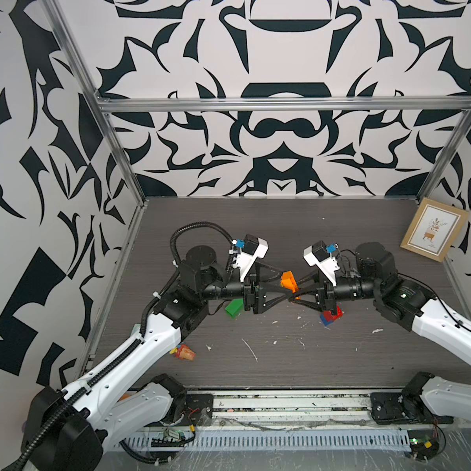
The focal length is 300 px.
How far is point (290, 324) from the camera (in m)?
0.90
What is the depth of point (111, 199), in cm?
106.8
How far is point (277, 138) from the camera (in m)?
1.06
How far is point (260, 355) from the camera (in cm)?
84.5
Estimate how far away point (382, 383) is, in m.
0.80
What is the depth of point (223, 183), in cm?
121.2
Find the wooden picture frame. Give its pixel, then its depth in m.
(434, 227), 1.018 m
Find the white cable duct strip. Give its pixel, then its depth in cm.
(300, 440), 72.0 cm
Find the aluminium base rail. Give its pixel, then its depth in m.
(186, 411), 0.745 m
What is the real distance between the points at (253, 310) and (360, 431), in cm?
43.7
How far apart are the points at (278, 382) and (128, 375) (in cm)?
46.5
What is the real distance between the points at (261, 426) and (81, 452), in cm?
46.0
